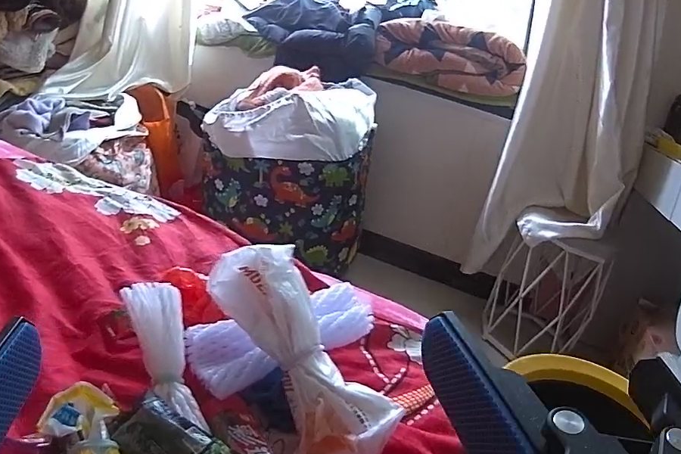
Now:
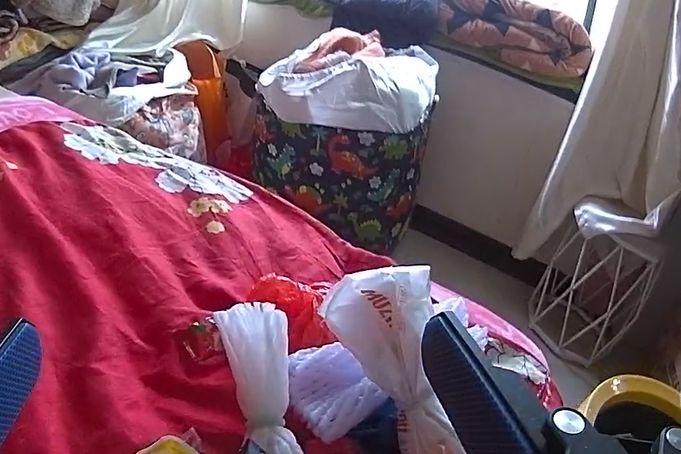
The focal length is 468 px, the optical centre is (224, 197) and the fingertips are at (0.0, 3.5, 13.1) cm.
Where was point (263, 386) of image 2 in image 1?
[162, 348]
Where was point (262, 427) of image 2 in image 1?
[162, 383]
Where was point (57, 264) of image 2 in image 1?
[5, 270]
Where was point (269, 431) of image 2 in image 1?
[168, 386]
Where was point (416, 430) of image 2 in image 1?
[299, 388]
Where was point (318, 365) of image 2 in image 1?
[213, 337]
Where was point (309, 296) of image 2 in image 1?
[205, 282]
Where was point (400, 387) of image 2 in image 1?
[279, 348]
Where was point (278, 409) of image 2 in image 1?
[175, 368]
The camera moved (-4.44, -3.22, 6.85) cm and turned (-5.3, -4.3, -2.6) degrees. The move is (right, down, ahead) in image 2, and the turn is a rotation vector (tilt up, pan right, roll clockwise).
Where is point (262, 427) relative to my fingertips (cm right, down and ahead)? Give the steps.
Match in image 1: (162, 383)
Lens distortion: too large to triangulate
Estimated depth ≈ 23.3 cm
Right of the camera ≈ 2.1 cm
Down from the camera ≈ 12.6 cm
Offset = (right, down, depth) - fingertips = (2.1, 12.6, 23.3) - (0.0, 3.5, 13.1) = (2.1, 9.1, 10.2) cm
Between the fingers? no
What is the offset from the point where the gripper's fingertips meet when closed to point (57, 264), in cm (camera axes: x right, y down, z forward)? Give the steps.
Match in image 1: (5, 270)
Lens distortion: significant, but it mostly cancels in the depth
Corrected for the turn = (5, 270) rotated by (5.3, 4.3, 2.6) degrees = (46, 216)
Shift in y = 216 - 264 = -48 px
Pixels from centre = 216 - 197 = 19 px
Depth = (focal length × move down - pixels from centre × move ahead) / shift = (468 × (-3.22) - 19 × 6.85) / (-48) = (-1506.96 - 130.15) / (-48) = -1637.11 / (-48) = 34.1 cm
Right of the camera ≈ -12.8 cm
Down from the camera ≈ 5.2 cm
Offset = (right, down, depth) - fingertips = (-12.8, 5.2, 34.1) - (0.0, 3.5, 13.1) = (-12.8, 1.7, 21.0) cm
Between the fingers? no
